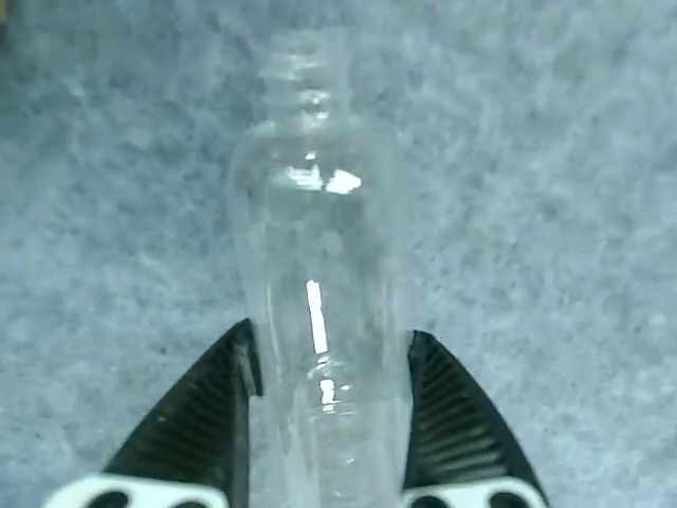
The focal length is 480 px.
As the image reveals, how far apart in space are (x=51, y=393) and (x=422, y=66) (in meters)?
0.147

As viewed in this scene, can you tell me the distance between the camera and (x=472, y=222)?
0.423ft

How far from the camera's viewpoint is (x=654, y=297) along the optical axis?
137 mm

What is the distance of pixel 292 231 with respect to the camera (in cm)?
12.1

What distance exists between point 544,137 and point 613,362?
0.241 ft

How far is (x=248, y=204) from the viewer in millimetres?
123

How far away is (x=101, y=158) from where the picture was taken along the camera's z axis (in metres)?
0.123

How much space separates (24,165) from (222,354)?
0.242 feet

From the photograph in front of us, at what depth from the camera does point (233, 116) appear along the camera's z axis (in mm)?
119

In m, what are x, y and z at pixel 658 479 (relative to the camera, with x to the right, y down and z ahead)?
(0.105, 0.077, 0.162)

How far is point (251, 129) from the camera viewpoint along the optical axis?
11.9 cm

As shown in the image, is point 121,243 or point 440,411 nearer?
point 440,411

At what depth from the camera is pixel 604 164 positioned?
123 mm

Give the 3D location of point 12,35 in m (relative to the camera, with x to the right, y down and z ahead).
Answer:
(-0.081, -0.052, 0.113)

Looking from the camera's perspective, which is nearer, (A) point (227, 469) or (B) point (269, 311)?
(A) point (227, 469)

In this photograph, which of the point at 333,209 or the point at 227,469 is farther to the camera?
the point at 333,209

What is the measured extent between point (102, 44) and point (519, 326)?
13.3 centimetres

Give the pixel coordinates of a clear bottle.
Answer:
[318, 212]
